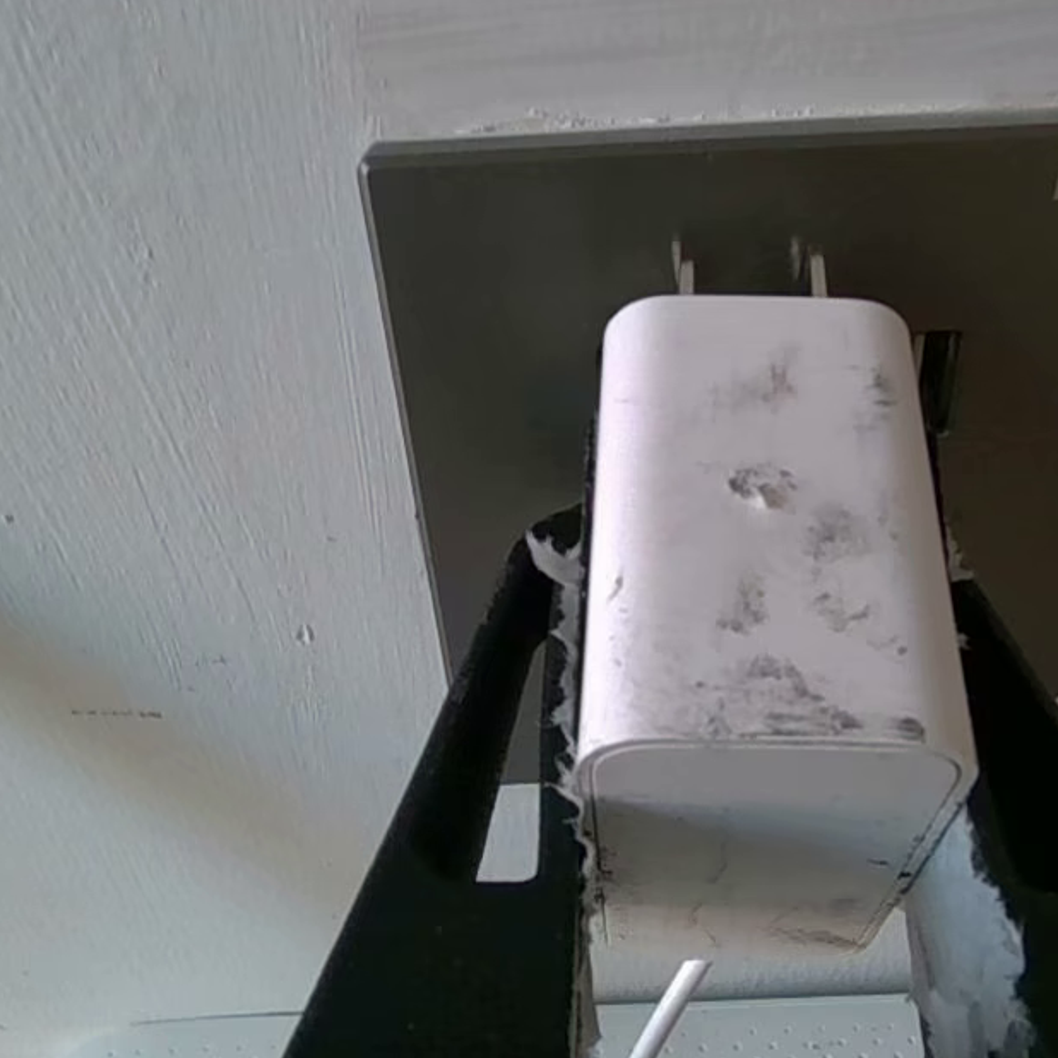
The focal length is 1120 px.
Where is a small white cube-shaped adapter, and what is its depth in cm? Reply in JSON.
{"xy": [774, 769], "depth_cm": 8.6}
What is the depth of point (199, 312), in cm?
12.6
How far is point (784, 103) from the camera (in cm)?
11.5
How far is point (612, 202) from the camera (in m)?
0.111
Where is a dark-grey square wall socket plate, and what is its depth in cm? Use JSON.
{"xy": [995, 221], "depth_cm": 11.4}
